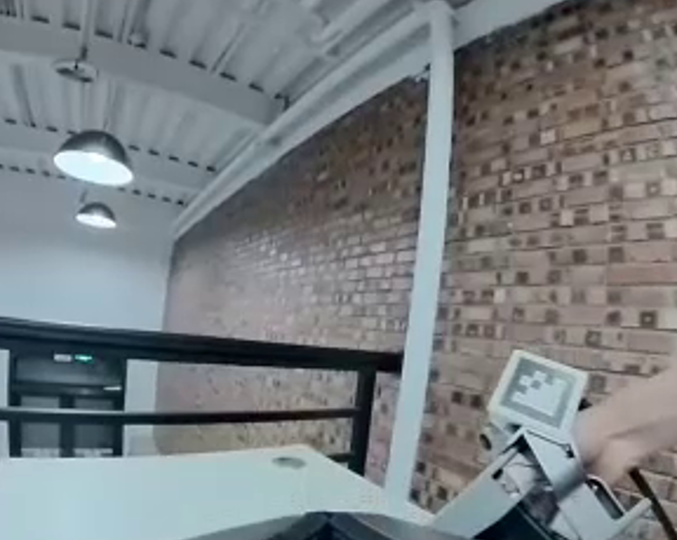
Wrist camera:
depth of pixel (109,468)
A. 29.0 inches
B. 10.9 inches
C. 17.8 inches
C.
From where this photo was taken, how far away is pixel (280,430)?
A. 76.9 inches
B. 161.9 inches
A.
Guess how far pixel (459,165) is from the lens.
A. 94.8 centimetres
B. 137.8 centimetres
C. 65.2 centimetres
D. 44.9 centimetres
B.
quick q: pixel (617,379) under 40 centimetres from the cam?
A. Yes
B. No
B.
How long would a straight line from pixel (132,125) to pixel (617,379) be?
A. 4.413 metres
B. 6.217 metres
A.
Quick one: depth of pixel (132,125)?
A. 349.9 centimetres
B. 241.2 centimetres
A.
